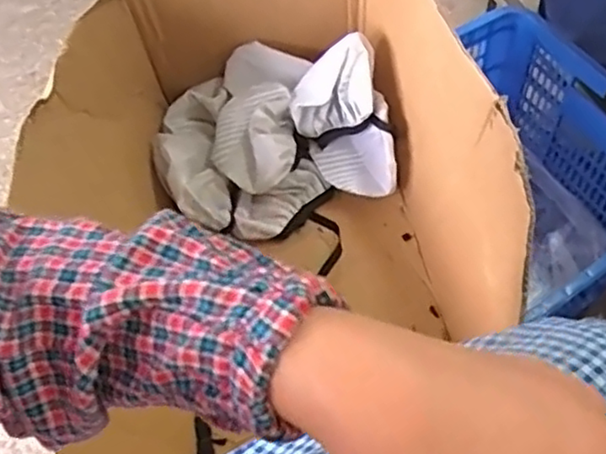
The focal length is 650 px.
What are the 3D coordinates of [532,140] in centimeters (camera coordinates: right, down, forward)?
(41.8, -15.8, 114.4)

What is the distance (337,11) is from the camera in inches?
33.18

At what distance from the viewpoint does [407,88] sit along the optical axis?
788 millimetres

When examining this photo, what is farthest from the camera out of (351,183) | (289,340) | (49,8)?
(49,8)

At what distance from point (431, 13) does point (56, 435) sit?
0.56 m

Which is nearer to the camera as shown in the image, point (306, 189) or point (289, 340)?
point (289, 340)

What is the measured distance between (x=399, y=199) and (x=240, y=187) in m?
0.20

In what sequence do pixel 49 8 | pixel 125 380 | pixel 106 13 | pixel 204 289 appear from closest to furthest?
pixel 204 289 < pixel 125 380 < pixel 106 13 < pixel 49 8

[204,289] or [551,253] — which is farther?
[551,253]

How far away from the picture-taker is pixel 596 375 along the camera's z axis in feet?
1.12

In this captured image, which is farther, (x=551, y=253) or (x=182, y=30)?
(x=551, y=253)

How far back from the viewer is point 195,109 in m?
0.87

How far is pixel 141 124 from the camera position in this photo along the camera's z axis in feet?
2.77

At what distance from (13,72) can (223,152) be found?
2.884 feet

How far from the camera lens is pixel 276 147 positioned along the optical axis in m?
0.79

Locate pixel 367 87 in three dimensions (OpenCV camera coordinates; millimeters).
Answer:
(79, -174, 792)

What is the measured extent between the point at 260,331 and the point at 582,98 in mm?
940

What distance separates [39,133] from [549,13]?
96.3cm

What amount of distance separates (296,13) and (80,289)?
0.63 metres

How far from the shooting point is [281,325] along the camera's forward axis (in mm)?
227

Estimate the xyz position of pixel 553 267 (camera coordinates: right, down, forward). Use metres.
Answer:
(0.420, 0.068, 1.064)

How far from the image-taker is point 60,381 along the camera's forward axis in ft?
0.98

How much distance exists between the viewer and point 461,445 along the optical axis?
0.20m
